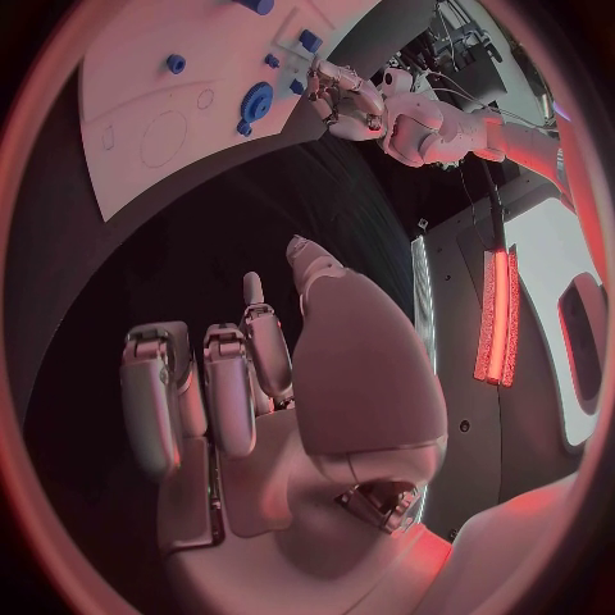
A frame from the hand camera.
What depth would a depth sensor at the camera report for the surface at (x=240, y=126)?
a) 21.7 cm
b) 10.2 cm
a

